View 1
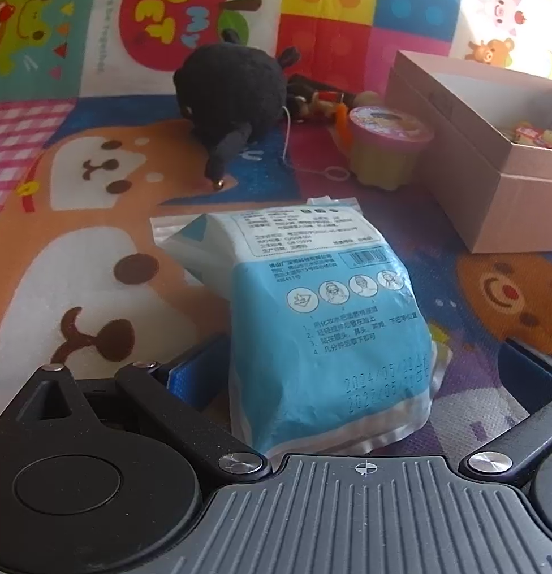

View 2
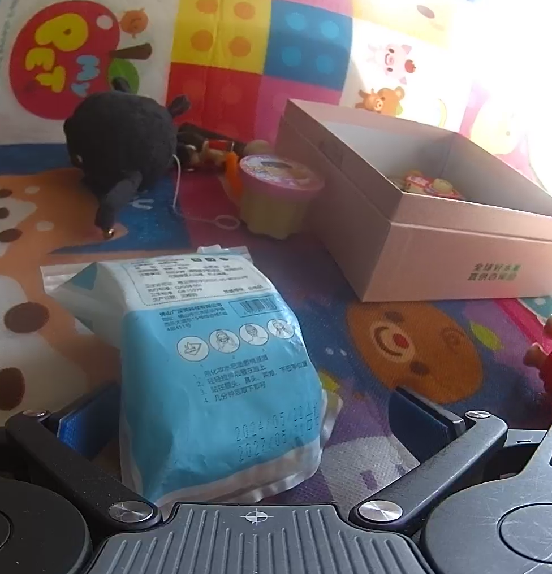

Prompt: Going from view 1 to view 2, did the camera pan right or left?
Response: right

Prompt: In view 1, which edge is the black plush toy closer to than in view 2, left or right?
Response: right

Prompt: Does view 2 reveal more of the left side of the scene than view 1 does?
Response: no

